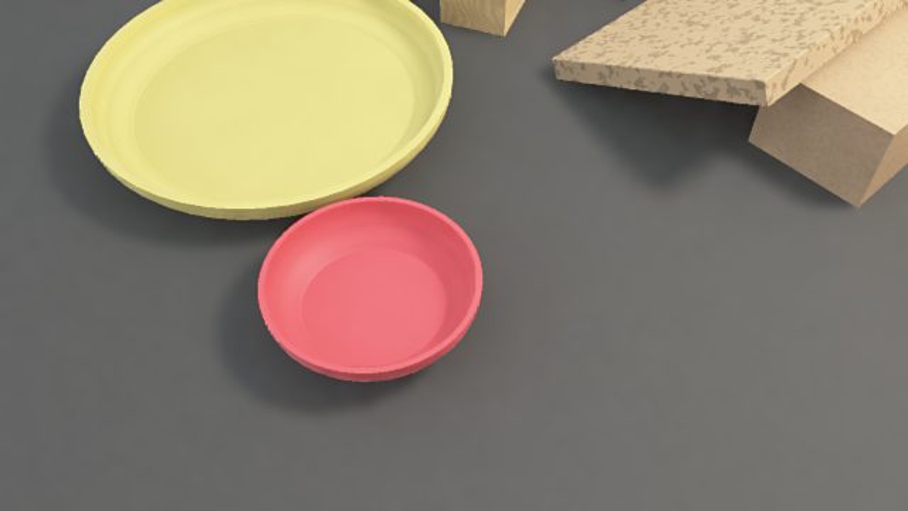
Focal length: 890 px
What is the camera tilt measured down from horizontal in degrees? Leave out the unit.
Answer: 50
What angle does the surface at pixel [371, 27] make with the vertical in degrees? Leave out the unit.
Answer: 63
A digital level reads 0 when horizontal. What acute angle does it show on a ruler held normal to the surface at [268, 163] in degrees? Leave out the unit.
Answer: 90
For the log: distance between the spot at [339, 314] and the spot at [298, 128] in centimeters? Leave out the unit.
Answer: 11
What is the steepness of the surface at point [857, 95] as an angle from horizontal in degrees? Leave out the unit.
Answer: 0
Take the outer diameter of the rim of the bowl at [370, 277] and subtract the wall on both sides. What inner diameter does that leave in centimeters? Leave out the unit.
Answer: 8
